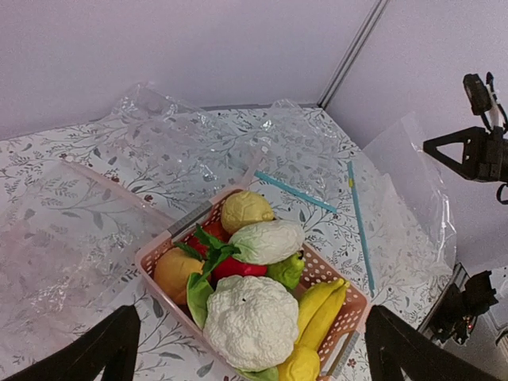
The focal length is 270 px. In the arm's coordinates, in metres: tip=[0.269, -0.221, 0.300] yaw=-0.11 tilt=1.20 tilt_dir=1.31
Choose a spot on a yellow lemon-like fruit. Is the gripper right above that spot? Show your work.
Yellow lemon-like fruit: pixel (302, 365)
Spot straight below the gripper: (175, 362)
Offset right in the picture ≈ 0.137 m
Offset up in the picture ≈ -0.003 m
Picture right, in the arm's axes = (cos(yaw), sin(yaw)) = (cos(-0.11), sin(-0.11)) = (0.994, -0.110)
Picture up, in the arm's axes = (-sin(yaw), cos(yaw)) = (0.110, 0.994)
Move = offset right * picture right + offset up * picture up = 0.137 * (0.994, -0.110) + (-0.003) * (0.110, 0.994) = (0.136, -0.018) m
Target = tip + move = (0.269, -0.221) + (0.136, -0.018) = (0.405, -0.239) m
Length of the move = sqrt(0.136^2 + (-0.018)^2) = 0.137 m
Lined up (within 0.02 m)? 0.137 >= 0.02, so no
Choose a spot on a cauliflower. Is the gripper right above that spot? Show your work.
Cauliflower: pixel (251, 325)
Spot straight below the gripper: (175, 362)
Offset right in the picture ≈ 0.056 m
Offset up in the picture ≈ 0.035 m
Picture right, in the arm's axes = (cos(yaw), sin(yaw)) = (cos(-0.11), sin(-0.11)) = (0.994, -0.110)
Picture up, in the arm's axes = (-sin(yaw), cos(yaw)) = (0.110, 0.994)
Move = offset right * picture right + offset up * picture up = 0.056 * (0.994, -0.110) + 0.035 * (0.110, 0.994) = (0.060, 0.029) m
Target = tip + move = (0.269, -0.221) + (0.060, 0.029) = (0.329, -0.192) m
Length of the move = sqrt(0.060^2 + 0.029^2) = 0.067 m
Lined up (within 0.02 m)? 0.067 >= 0.02, so no
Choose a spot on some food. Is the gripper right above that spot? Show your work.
Food: pixel (246, 208)
Spot straight below the gripper: (175, 362)
Offset right in the picture ≈ 0.057 m
Offset up in the picture ≈ 0.195 m
Picture right, in the arm's axes = (cos(yaw), sin(yaw)) = (cos(-0.11), sin(-0.11)) = (0.994, -0.110)
Picture up, in the arm's axes = (-sin(yaw), cos(yaw)) = (0.110, 0.994)
Move = offset right * picture right + offset up * picture up = 0.057 * (0.994, -0.110) + 0.195 * (0.110, 0.994) = (0.078, 0.188) m
Target = tip + move = (0.269, -0.221) + (0.078, 0.188) = (0.347, -0.033) m
Length of the move = sqrt(0.078^2 + 0.188^2) = 0.204 m
Lined up (within 0.02 m)? 0.204 >= 0.02, so no
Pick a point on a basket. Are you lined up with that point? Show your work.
Basket: pixel (346, 327)
Spot straight below the gripper: (175, 362)
Offset right in the picture ≈ 0.239 m
Offset up in the picture ≈ 0.055 m
Picture right, in the arm's axes = (cos(yaw), sin(yaw)) = (cos(-0.11), sin(-0.11)) = (0.994, -0.110)
Picture up, in the arm's axes = (-sin(yaw), cos(yaw)) = (0.110, 0.994)
Move = offset right * picture right + offset up * picture up = 0.239 * (0.994, -0.110) + 0.055 * (0.110, 0.994) = (0.244, 0.028) m
Target = tip + move = (0.269, -0.221) + (0.244, 0.028) = (0.513, -0.193) m
Length of the move = sqrt(0.244^2 + 0.028^2) = 0.246 m
Lined up (within 0.02 m)? 0.246 >= 0.02, so no
